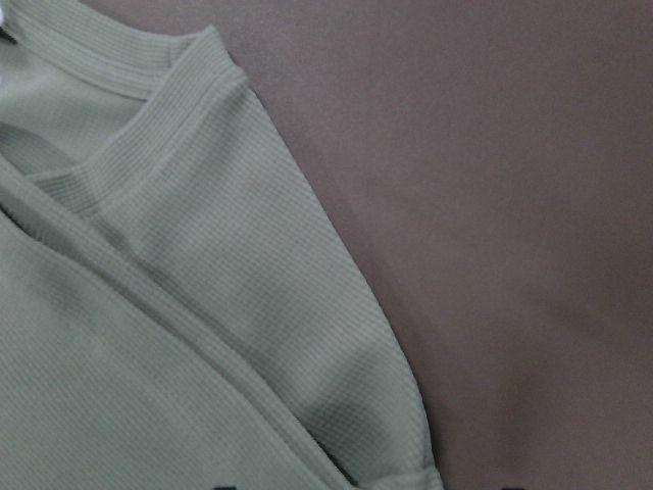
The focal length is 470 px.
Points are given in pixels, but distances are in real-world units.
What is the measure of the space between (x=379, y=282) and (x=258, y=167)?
0.193 feet

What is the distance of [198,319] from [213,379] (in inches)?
0.85

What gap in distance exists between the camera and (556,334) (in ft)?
0.496

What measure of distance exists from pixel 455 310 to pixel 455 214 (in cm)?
3.2

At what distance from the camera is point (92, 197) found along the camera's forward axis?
0.578 feet

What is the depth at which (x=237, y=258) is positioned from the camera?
16.7 centimetres

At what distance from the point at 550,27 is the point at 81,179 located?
0.176 metres

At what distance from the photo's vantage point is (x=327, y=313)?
161 mm

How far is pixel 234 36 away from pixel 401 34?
62mm

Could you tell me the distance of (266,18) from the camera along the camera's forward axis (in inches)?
6.87

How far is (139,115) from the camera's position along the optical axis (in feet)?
0.577

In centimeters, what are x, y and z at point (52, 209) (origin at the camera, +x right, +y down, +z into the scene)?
(-10.2, -1.2, 17.5)

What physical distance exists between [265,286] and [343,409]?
0.161 feet

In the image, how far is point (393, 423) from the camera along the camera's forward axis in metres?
0.154

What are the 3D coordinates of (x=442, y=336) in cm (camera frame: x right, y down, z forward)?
(3.8, 3.1, 15.6)

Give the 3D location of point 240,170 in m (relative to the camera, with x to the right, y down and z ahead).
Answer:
(-0.031, -0.026, 0.169)

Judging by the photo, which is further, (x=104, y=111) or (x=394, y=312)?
(x=104, y=111)

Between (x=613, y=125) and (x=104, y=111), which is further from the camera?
(x=104, y=111)

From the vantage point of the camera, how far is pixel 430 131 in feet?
0.533

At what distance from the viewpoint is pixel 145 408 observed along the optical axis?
0.166 metres
